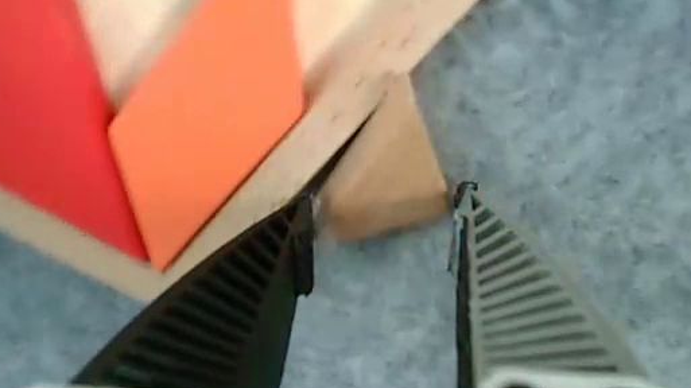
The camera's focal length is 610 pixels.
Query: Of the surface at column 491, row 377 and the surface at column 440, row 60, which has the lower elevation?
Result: surface at column 440, row 60
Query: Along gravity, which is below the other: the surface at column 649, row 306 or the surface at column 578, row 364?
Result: surface at column 649, row 306
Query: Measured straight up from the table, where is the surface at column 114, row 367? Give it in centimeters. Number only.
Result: 5.0
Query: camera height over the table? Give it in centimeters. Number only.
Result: 10.8
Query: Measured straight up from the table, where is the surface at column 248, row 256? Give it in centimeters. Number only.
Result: 2.3
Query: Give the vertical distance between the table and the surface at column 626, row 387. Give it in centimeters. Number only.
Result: 5.7
